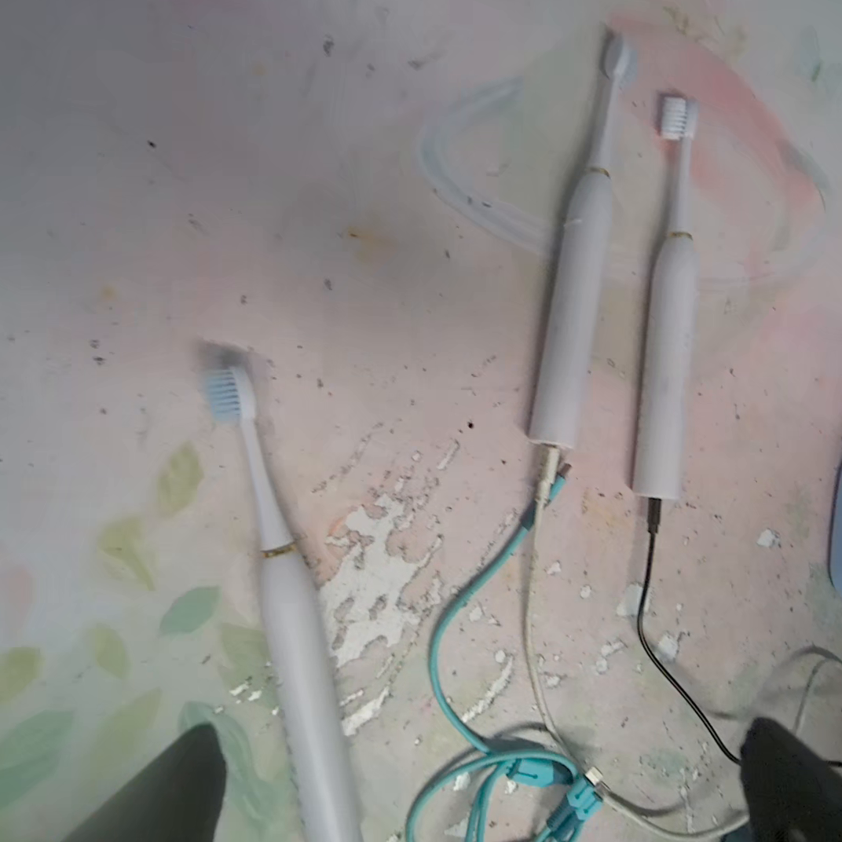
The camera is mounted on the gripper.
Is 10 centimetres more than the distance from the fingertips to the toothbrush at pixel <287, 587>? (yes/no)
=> no
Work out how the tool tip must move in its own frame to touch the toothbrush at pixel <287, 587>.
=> 8.2 centimetres to the left; 6.8 centimetres down; 10.9 centimetres forward
